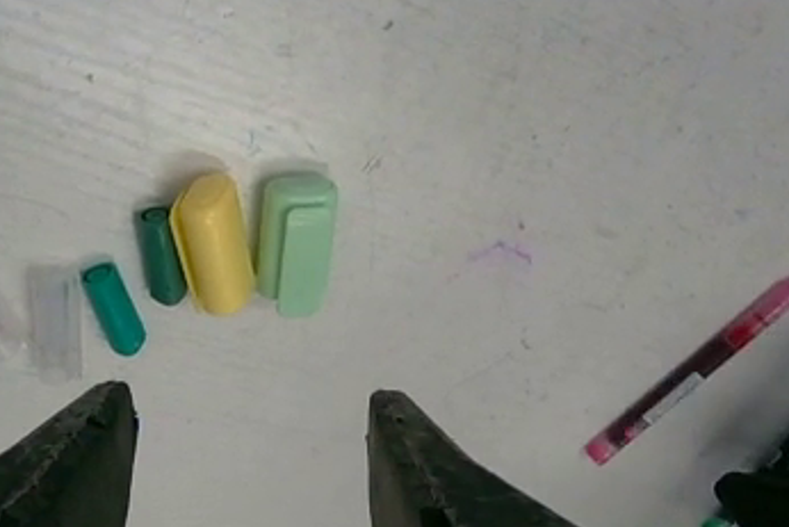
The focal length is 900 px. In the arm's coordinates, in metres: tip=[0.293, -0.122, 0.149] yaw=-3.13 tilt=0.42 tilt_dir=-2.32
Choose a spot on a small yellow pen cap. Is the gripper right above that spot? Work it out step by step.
Small yellow pen cap: pixel (208, 224)
Where the gripper would land: (127, 115)
Offset right in the image ≈ 0.018 m
Offset up in the image ≈ -0.028 m
Image right, in the arm's axes = (cos(yaw), sin(yaw)) = (cos(-3.13), sin(-3.13)) = (-1.000, -0.012)
Image up, in the arm's axes = (-sin(yaw), cos(yaw)) = (0.012, -1.000)
Move = offset right × image right + offset up × image up = 0.018 × (-1.000, -0.012) + (-0.028) × (0.012, -1.000) = (-0.018, 0.028) m
Target = tip + move = (0.293, -0.122) + (-0.018, 0.028) = (0.275, -0.094) m
Length of the move = √((-0.018)² + 0.028²) = 0.033 m
Lined up (within 0.02 m)? 0.033 ≥ 0.02, so no
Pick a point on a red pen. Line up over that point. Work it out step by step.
Red pen: pixel (785, 293)
Where the gripper would land: (127, 115)
Offset right in the image ≈ 0.268 m
Offset up in the image ≈ -0.108 m
Image right, in the arm's axes = (cos(yaw), sin(yaw)) = (cos(-3.13), sin(-3.13)) = (-1.000, -0.012)
Image up, in the arm's axes = (-sin(yaw), cos(yaw)) = (0.012, -1.000)
Move = offset right × image right + offset up × image up = 0.268 × (-1.000, -0.012) + (-0.108) × (0.012, -1.000) = (-0.269, 0.105) m
Target = tip + move = (0.293, -0.122) + (-0.269, 0.105) = (0.024, -0.017) m
Length of the move = √((-0.269)² + 0.105²) = 0.289 m
Lined up before moving (within 0.02 m)? 0.289 ≥ 0.02, so no
